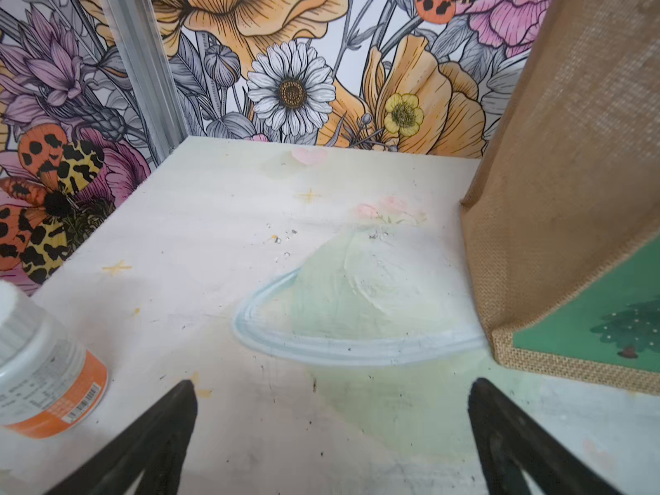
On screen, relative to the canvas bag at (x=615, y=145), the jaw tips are lower.
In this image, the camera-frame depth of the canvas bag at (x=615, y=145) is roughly 124 millimeters.
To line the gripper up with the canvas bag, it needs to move 124 millimeters right.
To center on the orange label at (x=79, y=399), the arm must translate left.
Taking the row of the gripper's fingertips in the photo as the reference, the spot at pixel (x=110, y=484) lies below it.
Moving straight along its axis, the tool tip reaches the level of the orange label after 36 millimeters.
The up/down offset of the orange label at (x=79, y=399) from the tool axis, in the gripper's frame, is 53 millimeters down.
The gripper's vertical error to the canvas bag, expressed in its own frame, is 68 millimeters up.
